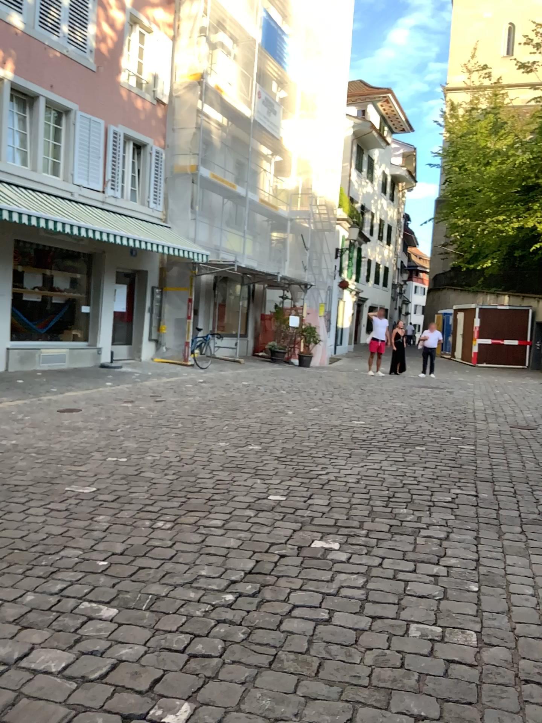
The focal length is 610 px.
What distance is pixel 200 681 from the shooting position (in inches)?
80.9

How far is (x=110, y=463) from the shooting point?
488cm

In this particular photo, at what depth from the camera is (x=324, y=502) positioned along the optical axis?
3.92 meters

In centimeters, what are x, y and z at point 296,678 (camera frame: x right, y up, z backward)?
(9, -111, -207)

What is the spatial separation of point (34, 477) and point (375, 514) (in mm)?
2508

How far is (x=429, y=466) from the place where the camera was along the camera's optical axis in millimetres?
4824

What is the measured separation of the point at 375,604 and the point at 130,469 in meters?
2.64

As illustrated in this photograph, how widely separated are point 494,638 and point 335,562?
2.87 feet

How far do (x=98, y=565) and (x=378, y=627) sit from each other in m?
1.38

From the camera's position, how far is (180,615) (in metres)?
2.46

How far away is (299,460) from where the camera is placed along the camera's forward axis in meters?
4.99

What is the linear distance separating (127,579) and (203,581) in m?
0.36

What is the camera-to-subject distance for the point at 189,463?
489 cm

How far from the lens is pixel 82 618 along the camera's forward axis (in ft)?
8.02

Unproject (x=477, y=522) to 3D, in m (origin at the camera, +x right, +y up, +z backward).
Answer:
(1.23, -1.00, -3.59)

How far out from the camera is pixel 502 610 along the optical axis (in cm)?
253

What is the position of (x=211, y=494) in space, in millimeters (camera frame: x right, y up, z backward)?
(-392, -949, -4082)
